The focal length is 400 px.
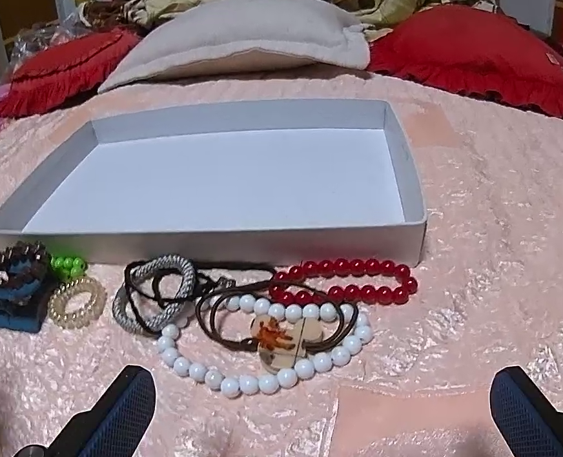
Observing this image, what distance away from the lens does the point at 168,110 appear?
0.409 metres

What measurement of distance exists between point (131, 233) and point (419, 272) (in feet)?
0.588

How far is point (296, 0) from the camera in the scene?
586 mm

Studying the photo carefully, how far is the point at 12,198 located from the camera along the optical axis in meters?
0.300

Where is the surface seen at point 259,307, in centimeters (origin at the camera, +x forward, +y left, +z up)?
(21.4, 1.2, -4.3)

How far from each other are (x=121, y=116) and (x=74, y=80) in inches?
10.56

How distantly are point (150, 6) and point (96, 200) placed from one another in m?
0.866

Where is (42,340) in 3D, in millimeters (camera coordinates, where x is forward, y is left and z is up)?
(211, 152, -66)

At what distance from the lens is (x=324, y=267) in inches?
9.14

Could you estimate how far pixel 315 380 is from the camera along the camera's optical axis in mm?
179

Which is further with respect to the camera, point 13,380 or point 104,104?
point 104,104

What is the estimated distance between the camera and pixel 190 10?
626 millimetres

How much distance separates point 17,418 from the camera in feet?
0.547

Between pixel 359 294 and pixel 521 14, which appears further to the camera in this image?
pixel 521 14

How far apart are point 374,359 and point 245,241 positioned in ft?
0.328

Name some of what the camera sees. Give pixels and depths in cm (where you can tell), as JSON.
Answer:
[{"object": "red bead bracelet", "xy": [346, 283]}, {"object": "grey braided band", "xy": [155, 296]}, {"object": "pale coiled hair tie", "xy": [78, 303]}, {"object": "peach quilted bedspread", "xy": [540, 251], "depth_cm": 23.1}, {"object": "shallow white box", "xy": [210, 245], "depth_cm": 23.8}, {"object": "white bead necklace", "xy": [262, 377]}]

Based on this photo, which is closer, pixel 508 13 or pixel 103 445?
pixel 103 445

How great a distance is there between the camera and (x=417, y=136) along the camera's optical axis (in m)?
0.367
